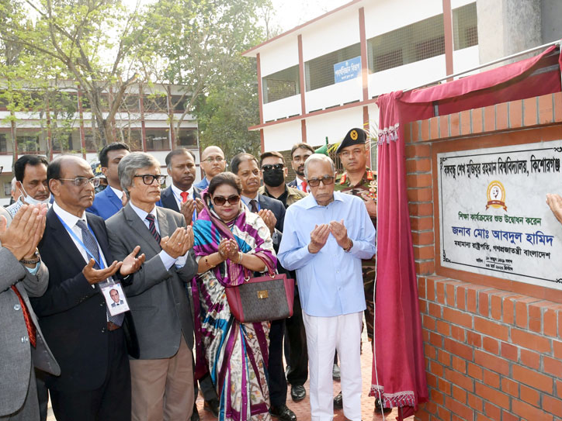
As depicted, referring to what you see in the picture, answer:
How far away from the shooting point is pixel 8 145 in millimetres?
36533

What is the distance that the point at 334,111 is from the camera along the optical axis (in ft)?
69.1

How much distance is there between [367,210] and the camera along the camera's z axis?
4.33 m

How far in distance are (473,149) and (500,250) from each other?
61 cm

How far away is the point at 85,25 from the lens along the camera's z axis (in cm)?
1236

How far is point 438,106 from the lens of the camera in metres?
3.36

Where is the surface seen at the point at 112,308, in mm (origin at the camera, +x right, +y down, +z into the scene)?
(-989, 581, 3155)

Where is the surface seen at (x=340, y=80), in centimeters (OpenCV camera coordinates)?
(240, -525, 2084)

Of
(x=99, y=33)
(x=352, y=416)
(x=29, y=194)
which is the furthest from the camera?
(x=99, y=33)

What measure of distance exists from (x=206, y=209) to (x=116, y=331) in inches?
44.7

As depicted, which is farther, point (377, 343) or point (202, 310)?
point (202, 310)

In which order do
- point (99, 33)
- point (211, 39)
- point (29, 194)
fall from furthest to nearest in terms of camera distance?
1. point (211, 39)
2. point (99, 33)
3. point (29, 194)

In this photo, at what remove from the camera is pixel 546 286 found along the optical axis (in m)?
2.54

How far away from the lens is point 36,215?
8.09 feet

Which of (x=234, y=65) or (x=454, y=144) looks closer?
(x=454, y=144)

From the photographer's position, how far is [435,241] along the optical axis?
3329 mm

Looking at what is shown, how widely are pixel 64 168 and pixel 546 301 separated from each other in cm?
283

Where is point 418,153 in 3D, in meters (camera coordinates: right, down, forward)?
(0.87, -0.37, 3.26)

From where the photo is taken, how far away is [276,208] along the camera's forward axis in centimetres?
499

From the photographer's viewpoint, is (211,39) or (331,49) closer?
(331,49)

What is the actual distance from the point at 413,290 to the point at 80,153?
114ft

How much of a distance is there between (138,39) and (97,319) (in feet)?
37.5

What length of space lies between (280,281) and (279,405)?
1.15m
